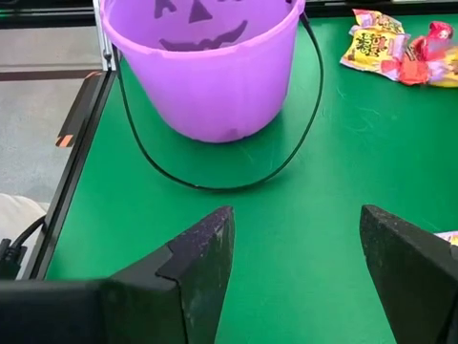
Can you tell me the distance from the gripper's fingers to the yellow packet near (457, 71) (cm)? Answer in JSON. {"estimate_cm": 38.1}
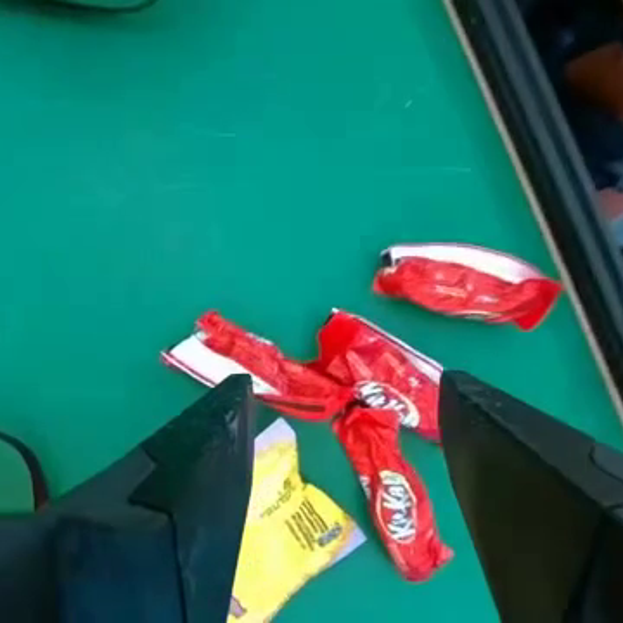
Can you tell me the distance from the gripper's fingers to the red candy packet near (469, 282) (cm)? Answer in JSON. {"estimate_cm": 17.9}
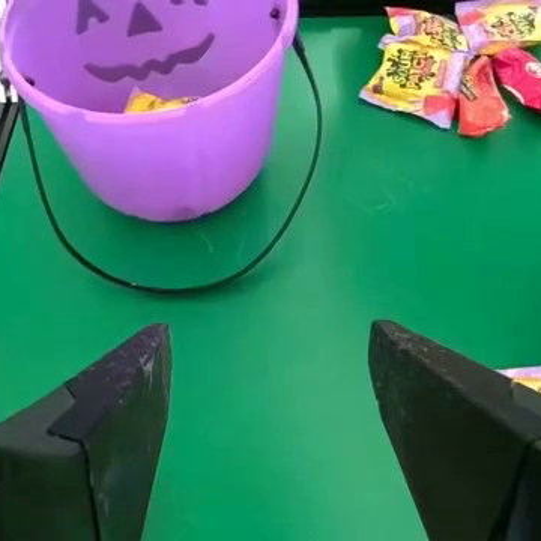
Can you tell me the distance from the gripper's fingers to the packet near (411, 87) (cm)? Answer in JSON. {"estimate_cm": 37.1}
